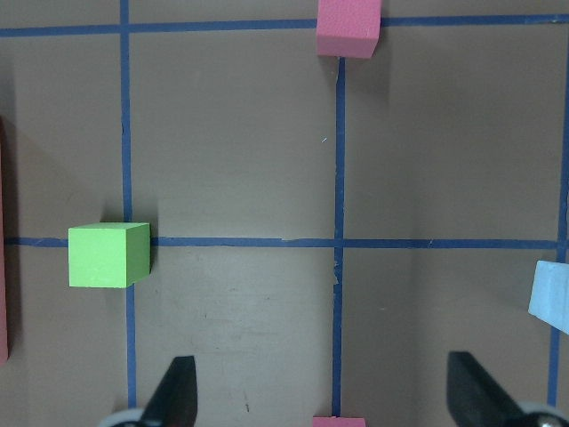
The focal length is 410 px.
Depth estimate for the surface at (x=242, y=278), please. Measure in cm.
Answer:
46.3 cm.
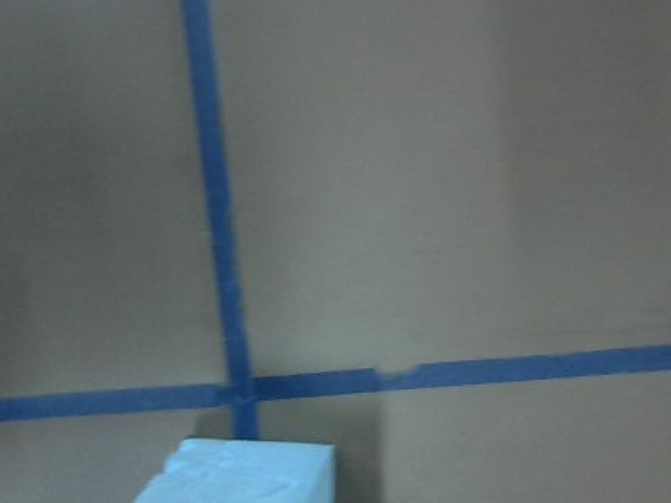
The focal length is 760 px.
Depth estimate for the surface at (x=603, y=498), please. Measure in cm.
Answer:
28.4 cm.
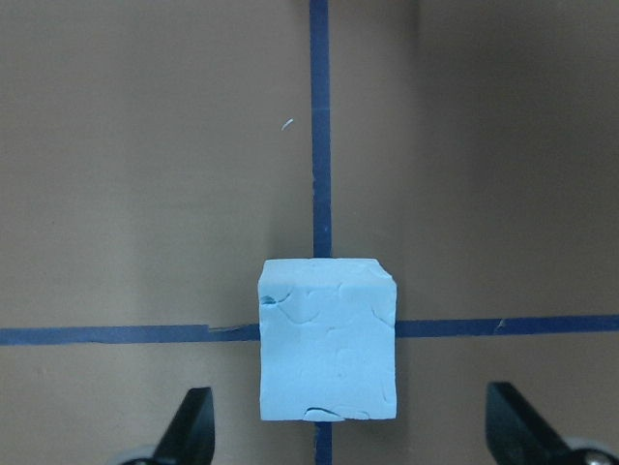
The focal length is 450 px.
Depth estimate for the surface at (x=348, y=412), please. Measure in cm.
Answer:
19.1 cm.
